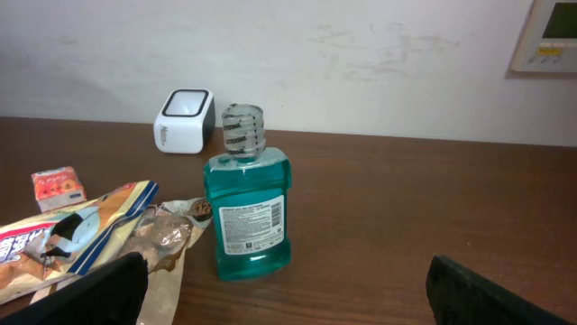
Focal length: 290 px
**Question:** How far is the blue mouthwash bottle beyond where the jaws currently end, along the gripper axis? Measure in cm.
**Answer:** 14.1

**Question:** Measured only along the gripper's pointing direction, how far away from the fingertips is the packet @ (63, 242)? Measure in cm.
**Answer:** 11.9

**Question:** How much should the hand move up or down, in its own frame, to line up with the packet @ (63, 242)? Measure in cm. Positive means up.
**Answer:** -9.0

